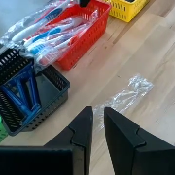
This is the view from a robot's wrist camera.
Which has more distance from the camera: the spot at pixel (145, 136) or the spot at pixel (116, 86)? Reply in plain English.
When the spot at pixel (116, 86) and the spot at pixel (145, 136) are compared by camera distance, the farther is the spot at pixel (116, 86).
how far away is the black bin at (19, 92) from the camera in this shot
(in cm) Reply in plain English.
Relative to the camera, the black bin at (19, 92) sits at a depth of 29.5 centimeters.
How far is the spot at pixel (29, 38) from me, looking through this camera? (in cm) Reply in plain English.
In this image, the depth of the spot at pixel (29, 38) is roughly 27.1 centimeters.
Checking: how far is the spot at pixel (82, 42) from my camera right now? (in cm) Reply in plain English.
The distance from the camera to the spot at pixel (82, 42) is 29.7 centimeters.
Give me the depth of the spot at pixel (174, 28). (in cm) Reply in plain English.
Along the camera's viewing axis, the spot at pixel (174, 28) is 31.5 centimeters out.
From the camera, how far is the spot at pixel (123, 12)? (in cm) Reply in plain English.
The range from the camera to the spot at pixel (123, 12) is 32.3 centimeters.
